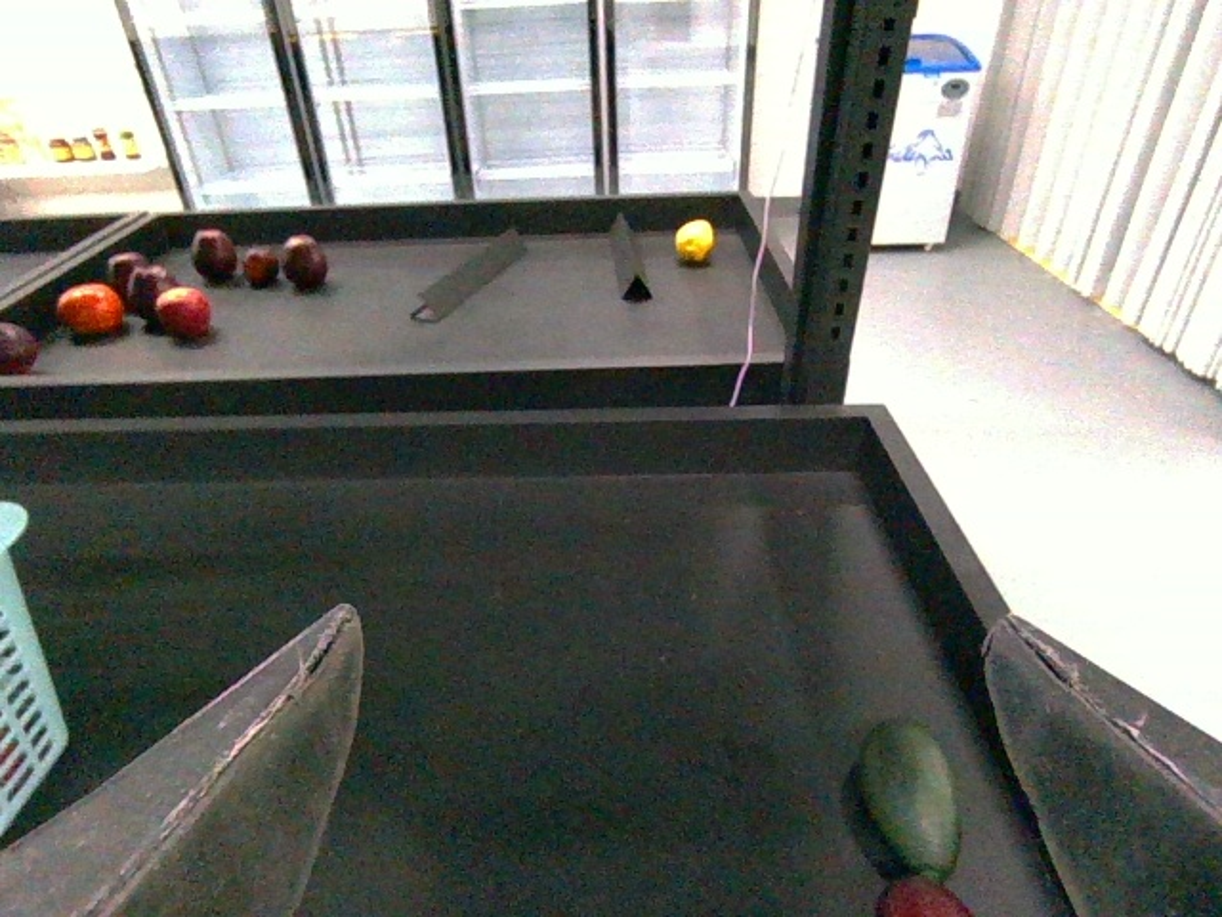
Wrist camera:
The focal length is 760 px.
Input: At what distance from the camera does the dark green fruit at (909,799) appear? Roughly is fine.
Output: About 46 centimeters from the camera.
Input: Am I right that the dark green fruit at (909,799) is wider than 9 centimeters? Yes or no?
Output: no
